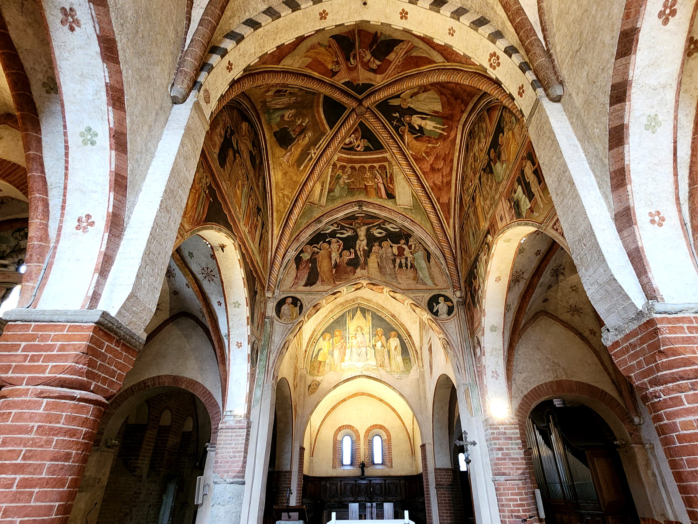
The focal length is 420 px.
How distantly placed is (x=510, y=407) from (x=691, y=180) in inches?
220

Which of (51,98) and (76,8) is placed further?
(51,98)

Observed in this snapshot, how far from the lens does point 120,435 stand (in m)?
10.7

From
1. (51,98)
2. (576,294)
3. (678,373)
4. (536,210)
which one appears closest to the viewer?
(678,373)

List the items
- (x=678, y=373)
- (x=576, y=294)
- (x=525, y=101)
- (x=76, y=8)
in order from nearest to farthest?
(x=678, y=373) → (x=76, y=8) → (x=525, y=101) → (x=576, y=294)

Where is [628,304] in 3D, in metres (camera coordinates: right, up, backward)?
(2.01, -0.30, -2.92)

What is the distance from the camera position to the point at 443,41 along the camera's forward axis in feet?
17.6

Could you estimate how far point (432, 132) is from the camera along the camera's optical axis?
8.65 meters

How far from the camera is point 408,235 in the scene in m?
10.1

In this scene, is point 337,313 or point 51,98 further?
point 337,313

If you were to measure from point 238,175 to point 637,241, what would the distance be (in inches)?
241

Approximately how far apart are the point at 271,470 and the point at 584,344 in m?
10.4

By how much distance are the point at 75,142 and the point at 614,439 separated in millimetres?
11081

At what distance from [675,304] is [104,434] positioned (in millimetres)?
10725

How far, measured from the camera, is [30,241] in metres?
3.32

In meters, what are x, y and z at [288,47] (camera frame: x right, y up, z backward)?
(-0.91, 3.26, -6.44)

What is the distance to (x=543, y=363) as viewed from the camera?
9116mm

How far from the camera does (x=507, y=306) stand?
793 cm

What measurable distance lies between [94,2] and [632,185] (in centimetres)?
432

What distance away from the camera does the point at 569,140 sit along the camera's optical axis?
3785 mm

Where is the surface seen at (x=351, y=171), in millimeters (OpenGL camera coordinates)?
(84, 2090, -9701)

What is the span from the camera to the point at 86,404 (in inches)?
108
